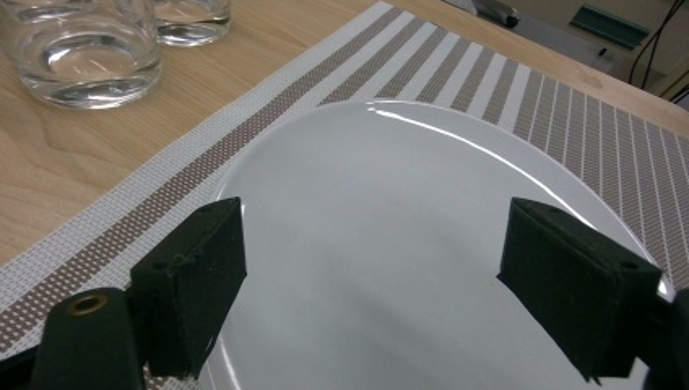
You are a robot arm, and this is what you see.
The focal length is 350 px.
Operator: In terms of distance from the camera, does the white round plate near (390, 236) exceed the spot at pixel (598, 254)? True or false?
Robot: True
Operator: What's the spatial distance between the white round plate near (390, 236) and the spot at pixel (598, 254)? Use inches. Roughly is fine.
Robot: About 4 inches
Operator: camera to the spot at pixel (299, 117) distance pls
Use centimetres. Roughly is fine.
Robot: About 17 centimetres
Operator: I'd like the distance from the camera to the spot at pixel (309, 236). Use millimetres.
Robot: About 148 millimetres
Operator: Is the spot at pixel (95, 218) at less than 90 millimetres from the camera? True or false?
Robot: False
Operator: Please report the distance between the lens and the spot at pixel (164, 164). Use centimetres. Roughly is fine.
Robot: About 16 centimetres
